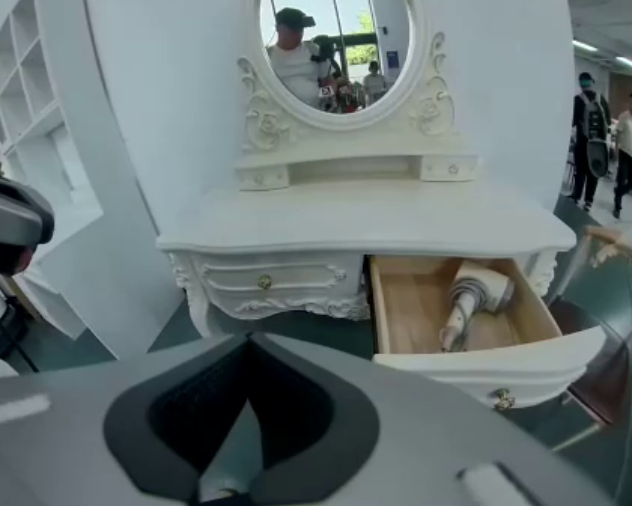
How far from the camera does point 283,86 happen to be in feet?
2.003

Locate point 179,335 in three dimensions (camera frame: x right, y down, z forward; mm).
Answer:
(-750, 494, 1117)

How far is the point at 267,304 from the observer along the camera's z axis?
1.876 ft

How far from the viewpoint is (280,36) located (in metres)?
0.536

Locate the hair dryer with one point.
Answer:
(470, 300)

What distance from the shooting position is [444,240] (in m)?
0.442

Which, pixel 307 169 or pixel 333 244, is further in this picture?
pixel 307 169

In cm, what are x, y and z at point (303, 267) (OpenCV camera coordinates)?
(-2.7, 3.1, 50.3)

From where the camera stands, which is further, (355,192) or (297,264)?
(355,192)

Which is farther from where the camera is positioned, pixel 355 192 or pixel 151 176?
pixel 151 176

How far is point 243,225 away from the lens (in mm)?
522

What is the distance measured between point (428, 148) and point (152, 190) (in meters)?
1.172

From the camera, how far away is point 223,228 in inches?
20.15

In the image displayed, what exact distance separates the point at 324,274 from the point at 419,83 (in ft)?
2.058

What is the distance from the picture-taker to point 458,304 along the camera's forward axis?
0.418 m

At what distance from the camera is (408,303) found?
48.8 centimetres

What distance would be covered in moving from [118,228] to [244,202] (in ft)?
2.400

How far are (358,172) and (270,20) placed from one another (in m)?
0.569
